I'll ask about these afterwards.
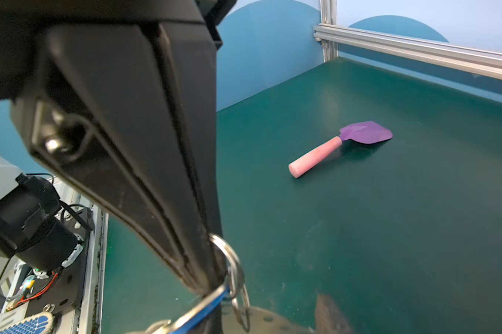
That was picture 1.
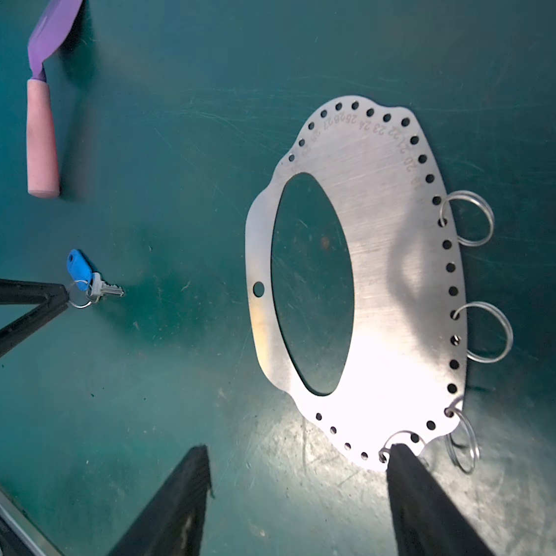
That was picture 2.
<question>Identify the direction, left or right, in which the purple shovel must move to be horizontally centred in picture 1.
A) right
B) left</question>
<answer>B) left</answer>
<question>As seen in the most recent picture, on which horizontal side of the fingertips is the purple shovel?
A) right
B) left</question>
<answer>B) left</answer>
